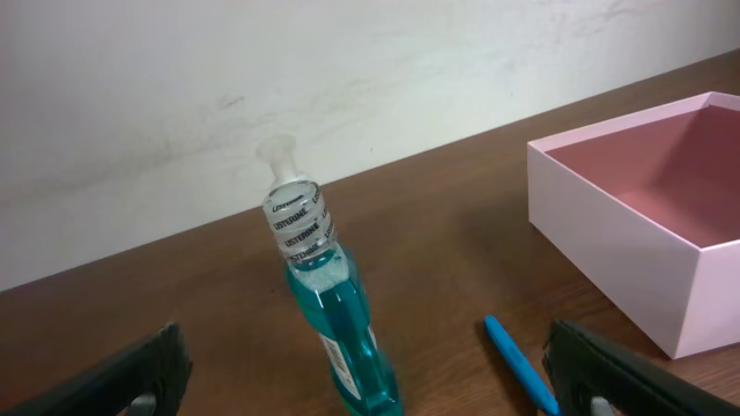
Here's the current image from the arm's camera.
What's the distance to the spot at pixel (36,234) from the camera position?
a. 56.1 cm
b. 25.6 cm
a. 56.1 cm
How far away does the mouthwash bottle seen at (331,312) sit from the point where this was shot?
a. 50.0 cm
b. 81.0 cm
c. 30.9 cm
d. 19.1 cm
d. 19.1 cm
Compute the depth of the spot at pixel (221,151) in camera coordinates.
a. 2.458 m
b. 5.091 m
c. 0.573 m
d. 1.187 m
c. 0.573 m
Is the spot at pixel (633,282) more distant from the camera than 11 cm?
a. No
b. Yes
b. Yes
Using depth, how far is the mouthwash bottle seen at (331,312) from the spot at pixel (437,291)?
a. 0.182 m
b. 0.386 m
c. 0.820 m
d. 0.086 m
a. 0.182 m
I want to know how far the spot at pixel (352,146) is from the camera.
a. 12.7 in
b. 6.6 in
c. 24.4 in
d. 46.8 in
c. 24.4 in
